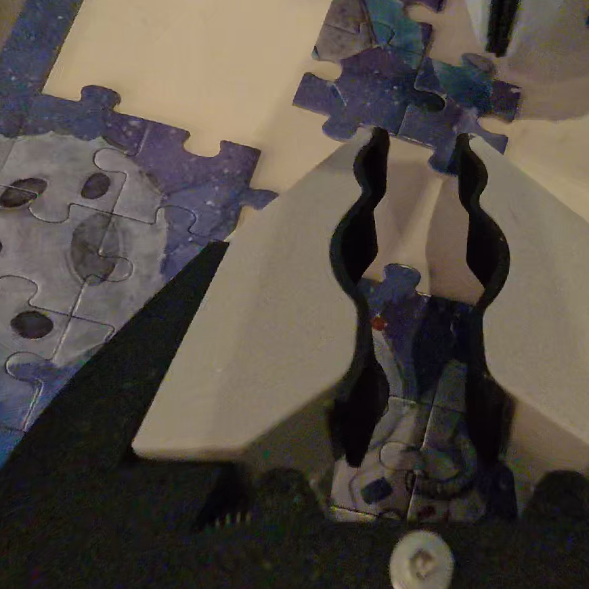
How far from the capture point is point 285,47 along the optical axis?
156 millimetres

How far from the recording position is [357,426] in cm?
7.9

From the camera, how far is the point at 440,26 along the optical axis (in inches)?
5.87

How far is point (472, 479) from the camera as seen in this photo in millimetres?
141

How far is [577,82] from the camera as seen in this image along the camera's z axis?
141 millimetres

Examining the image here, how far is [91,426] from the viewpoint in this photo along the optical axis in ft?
0.257

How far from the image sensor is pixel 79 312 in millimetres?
160

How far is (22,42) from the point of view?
16.8cm
